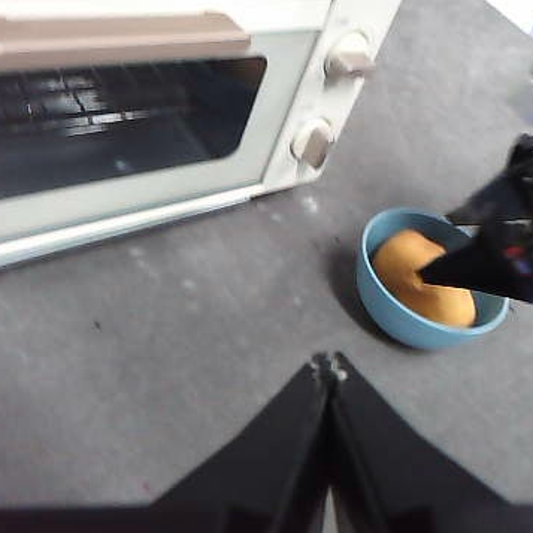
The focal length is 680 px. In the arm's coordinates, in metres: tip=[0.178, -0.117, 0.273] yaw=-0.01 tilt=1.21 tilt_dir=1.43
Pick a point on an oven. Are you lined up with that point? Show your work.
Oven: pixel (63, 196)
Spot straight below the gripper: below the picture
Gap right in the picture ≈ -0.103 m
Gap up in the picture ≈ 0.254 m
Picture right, in the arm's axes = (cos(yaw), sin(yaw)) = (cos(-0.01), sin(-0.01)) = (1.000, -0.010)
Picture up, in the arm's axes = (-sin(yaw), cos(yaw)) = (0.010, 1.000)
Move = gap right × picture right + gap up × picture up = -0.103 × (1.000, -0.010) + 0.254 × (0.010, 1.000) = (-0.100, 0.255) m
Goal = tip + move = (0.178, -0.117) + (-0.100, 0.255) = (0.078, 0.138) m
Length of the move = √((-0.100)² + 0.255²) = 0.274 m
Lined up (within 0.02 m)? 0.274 ≥ 0.02, so no
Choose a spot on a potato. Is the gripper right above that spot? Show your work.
Potato: pixel (409, 269)
Spot straight below the gripper: below the picture
Gap right in the picture ≈ 0.139 m
Gap up in the picture ≈ 0.284 m
Picture right, in the arm's axes = (cos(yaw), sin(yaw)) = (cos(-0.01), sin(-0.01)) = (1.000, -0.010)
Picture up, in the arm's axes = (-sin(yaw), cos(yaw)) = (0.010, 1.000)
Move = gap right × picture right + gap up × picture up = 0.139 × (1.000, -0.010) + 0.284 × (0.010, 1.000) = (0.142, 0.283) m
Goal = tip + move = (0.178, -0.117) + (0.142, 0.283) = (0.320, 0.166) m
Length of the move = √(0.142² + 0.283²) = 0.317 m
Lined up (within 0.02 m)? 0.317 ≥ 0.02, so no
